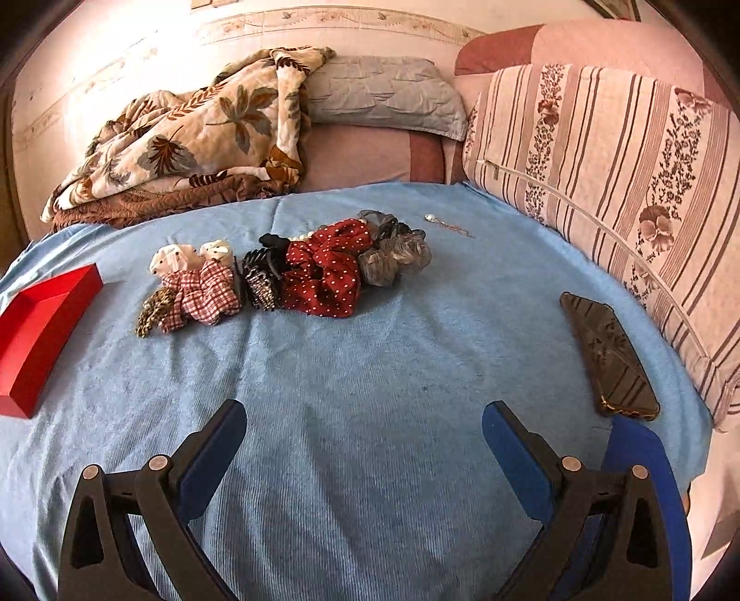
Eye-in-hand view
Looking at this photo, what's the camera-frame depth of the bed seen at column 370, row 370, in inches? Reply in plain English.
I'd say 7.5in.

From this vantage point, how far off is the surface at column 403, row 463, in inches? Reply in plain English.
The camera is 5.4in from the surface at column 403, row 463.

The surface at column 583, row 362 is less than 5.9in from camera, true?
No.

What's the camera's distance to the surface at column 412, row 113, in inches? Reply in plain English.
Maybe 19.7in.

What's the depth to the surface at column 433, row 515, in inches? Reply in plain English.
Roughly 4.5in from the viewpoint.

